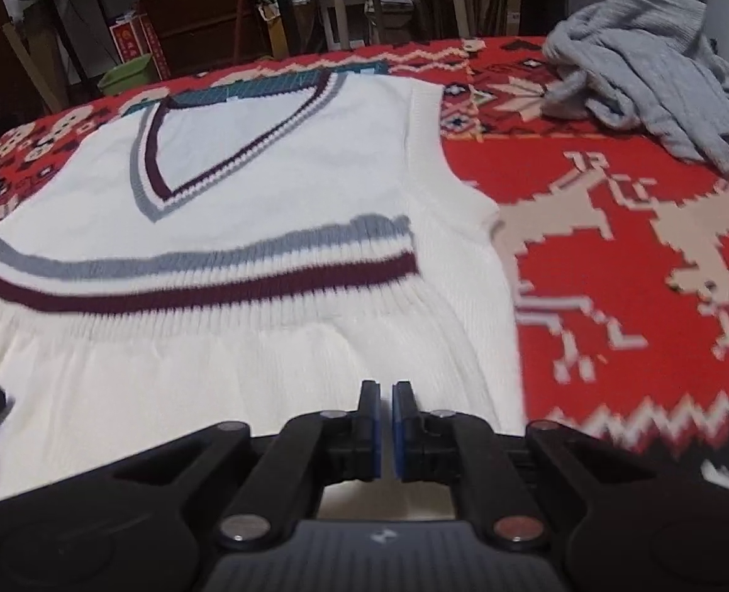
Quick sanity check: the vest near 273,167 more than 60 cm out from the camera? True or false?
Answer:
false
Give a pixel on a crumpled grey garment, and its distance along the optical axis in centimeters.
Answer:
651,67, 26.8 cm
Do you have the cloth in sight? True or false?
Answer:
true
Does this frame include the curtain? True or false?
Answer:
false
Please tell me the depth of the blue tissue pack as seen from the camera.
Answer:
not in frame
